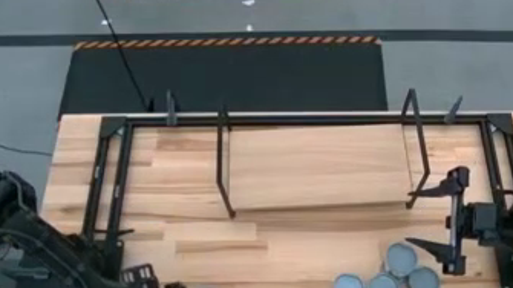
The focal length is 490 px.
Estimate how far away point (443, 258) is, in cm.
80.5
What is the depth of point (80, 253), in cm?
89.0
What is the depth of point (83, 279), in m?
0.667
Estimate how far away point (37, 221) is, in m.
0.649
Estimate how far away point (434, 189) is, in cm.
81.6
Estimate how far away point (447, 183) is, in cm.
81.0
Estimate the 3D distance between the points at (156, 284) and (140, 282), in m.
0.039
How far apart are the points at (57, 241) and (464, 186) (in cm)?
61.9
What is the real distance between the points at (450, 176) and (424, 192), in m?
0.049
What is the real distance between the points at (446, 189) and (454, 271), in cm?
13.6
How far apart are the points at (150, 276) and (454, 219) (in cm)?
53.7
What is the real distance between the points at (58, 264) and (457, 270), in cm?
59.0
